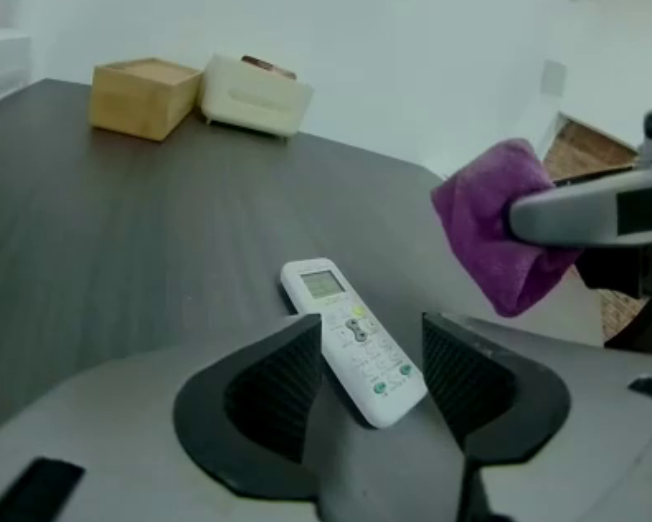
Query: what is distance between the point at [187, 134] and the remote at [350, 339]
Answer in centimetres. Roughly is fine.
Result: 40 cm.
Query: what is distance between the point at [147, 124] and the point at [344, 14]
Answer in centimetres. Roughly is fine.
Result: 52 cm.
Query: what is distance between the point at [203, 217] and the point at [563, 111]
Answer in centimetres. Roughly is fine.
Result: 186 cm.
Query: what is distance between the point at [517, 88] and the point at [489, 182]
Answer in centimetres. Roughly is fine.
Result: 140 cm.
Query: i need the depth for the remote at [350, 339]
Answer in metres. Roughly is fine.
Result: 0.17 m.
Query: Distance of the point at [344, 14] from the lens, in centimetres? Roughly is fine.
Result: 42 cm.
